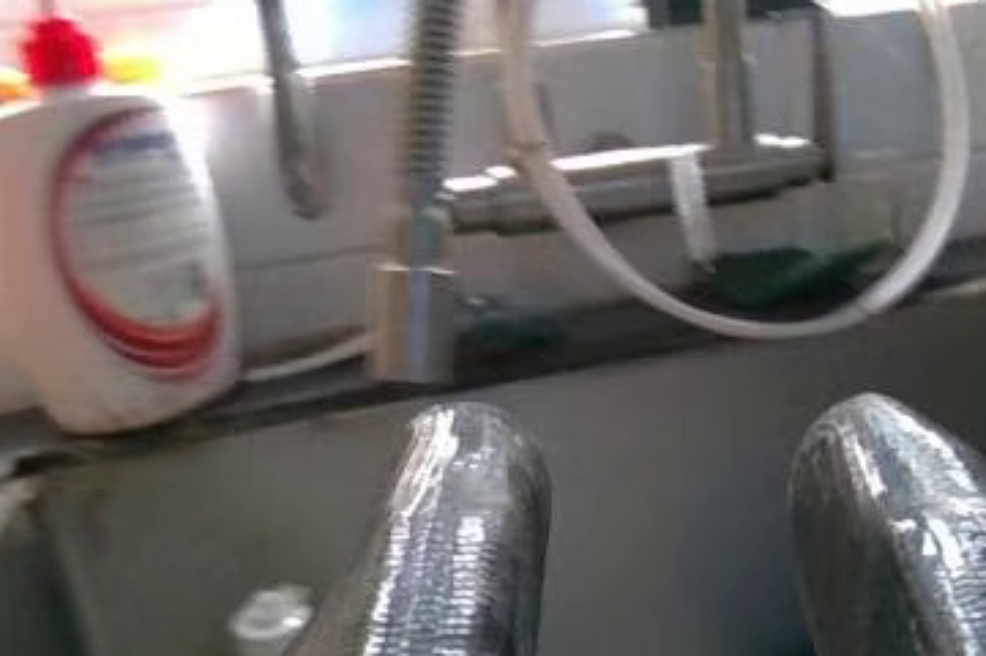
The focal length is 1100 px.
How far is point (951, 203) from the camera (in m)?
0.52
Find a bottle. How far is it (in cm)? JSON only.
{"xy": [107, 244], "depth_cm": 41.6}
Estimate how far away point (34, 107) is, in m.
0.40
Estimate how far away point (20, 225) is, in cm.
40.4
